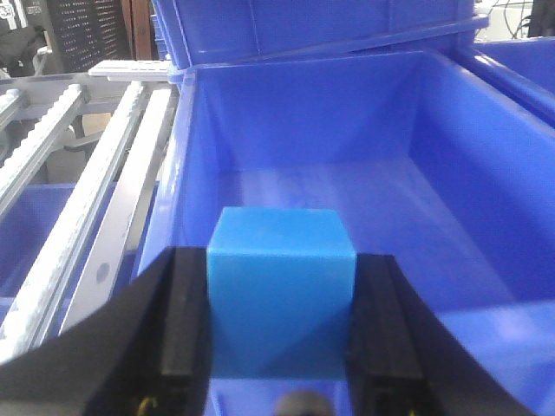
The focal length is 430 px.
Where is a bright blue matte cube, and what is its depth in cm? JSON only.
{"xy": [283, 260], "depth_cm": 9.7}
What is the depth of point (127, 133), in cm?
83.3
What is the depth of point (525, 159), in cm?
40.2
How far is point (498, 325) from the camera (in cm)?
21.6
